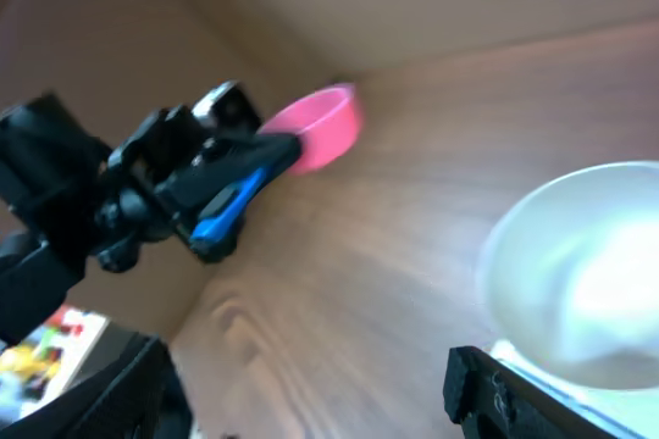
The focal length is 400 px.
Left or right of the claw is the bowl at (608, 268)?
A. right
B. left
A. right
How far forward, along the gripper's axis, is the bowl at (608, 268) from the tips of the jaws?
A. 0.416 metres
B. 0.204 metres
B. 0.204 metres
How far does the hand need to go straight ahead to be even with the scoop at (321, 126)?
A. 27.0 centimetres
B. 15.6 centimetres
B. 15.6 centimetres
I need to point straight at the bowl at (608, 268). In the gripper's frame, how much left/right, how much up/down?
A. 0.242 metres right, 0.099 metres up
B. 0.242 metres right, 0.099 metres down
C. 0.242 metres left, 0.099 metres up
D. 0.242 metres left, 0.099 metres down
B. 0.242 metres right, 0.099 metres down
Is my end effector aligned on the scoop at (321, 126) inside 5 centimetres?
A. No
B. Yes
B. Yes
